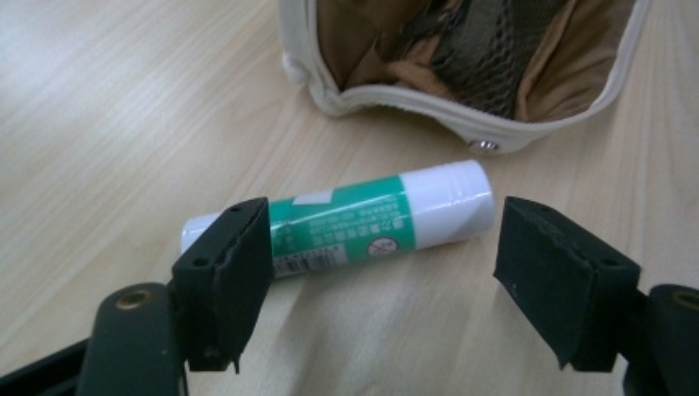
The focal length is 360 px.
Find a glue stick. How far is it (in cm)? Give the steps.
Location: (422, 208)
Opposite edges: (372, 181), (387, 253)
Size in pixels = √((387 - 372)² + (253 - 181)²) = 74 px
True size ≈ 2.5 cm
Distance from the camera = focal length × true size / size in pixels = 360 × 2.5 / 74 = 12.2 cm
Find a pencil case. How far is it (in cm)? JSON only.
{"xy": [508, 68], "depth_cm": 12.3}
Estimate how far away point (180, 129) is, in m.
0.17
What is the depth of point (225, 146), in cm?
16.2
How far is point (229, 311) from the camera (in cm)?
7.1
